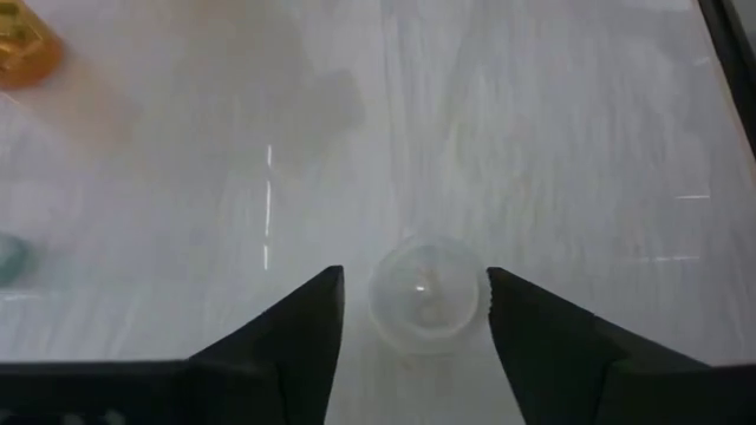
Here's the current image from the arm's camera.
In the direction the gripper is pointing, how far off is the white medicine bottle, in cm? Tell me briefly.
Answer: 6.1 cm along the approach axis.
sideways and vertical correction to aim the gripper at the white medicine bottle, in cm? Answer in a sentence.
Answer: Go 1.1 cm to the right and 4.3 cm down.
